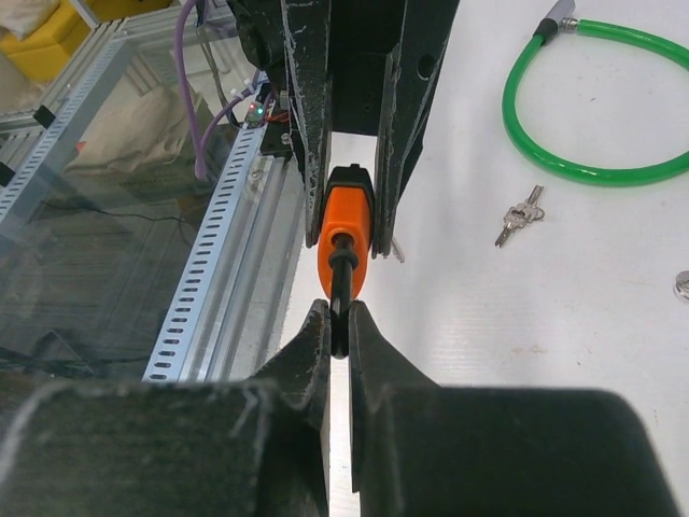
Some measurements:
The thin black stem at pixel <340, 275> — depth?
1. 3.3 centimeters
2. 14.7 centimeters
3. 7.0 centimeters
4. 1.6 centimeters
2
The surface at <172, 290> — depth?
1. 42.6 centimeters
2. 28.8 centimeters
1
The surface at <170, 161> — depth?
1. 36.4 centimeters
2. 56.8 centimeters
2
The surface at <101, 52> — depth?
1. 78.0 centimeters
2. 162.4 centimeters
1
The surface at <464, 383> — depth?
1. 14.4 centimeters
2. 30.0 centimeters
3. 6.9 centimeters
2
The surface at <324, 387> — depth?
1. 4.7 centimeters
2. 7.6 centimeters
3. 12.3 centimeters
2
